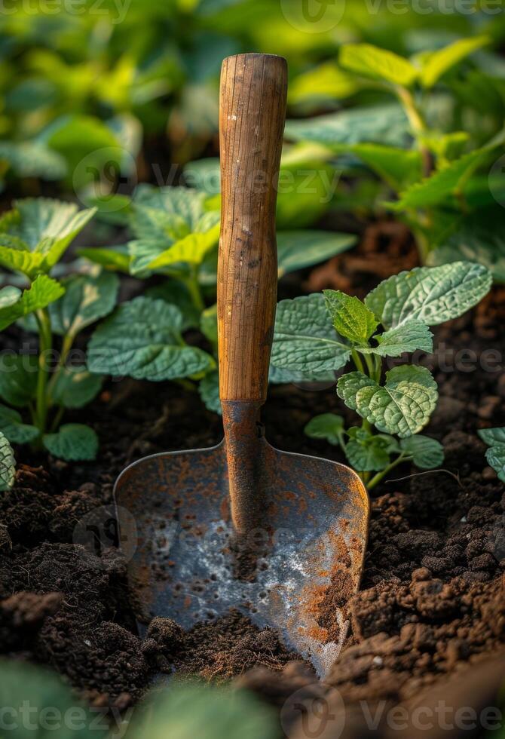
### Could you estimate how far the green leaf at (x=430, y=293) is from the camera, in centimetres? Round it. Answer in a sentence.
I'd say 52 cm.

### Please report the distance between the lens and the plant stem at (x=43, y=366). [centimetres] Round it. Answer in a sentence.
Its depth is about 57 cm.

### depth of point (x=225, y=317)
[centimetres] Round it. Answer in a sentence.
The depth is 50 cm.

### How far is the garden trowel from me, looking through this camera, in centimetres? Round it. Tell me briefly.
Approximately 52 cm.

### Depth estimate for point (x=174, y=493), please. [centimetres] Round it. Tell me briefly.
About 54 cm.

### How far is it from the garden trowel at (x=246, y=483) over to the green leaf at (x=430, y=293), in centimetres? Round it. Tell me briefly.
Estimated: 13 cm.

